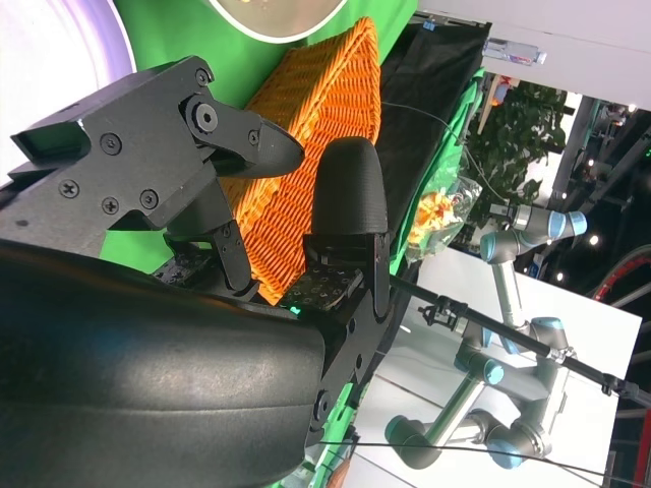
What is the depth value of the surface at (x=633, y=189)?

Approximately 450.7 cm

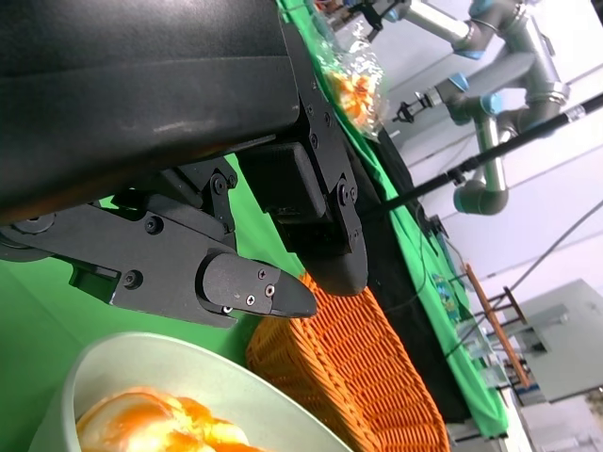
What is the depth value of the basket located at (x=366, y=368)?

Approximately 46.2 cm

